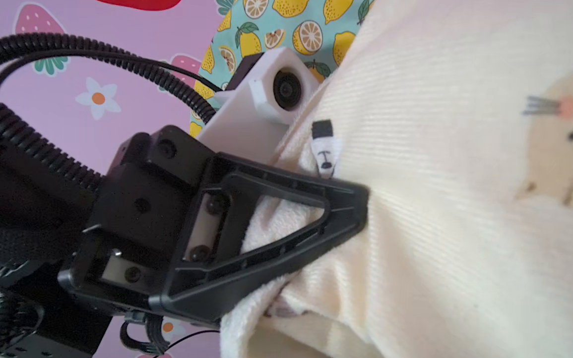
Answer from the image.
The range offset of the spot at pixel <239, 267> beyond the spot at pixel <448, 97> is 4.5cm.
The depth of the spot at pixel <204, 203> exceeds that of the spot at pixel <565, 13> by 8.4cm.
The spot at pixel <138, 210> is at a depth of 14.8cm.
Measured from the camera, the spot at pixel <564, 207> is 5.5cm away.
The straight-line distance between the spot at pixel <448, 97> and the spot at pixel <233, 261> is 8.7cm.
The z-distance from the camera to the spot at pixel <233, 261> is 12.3cm.
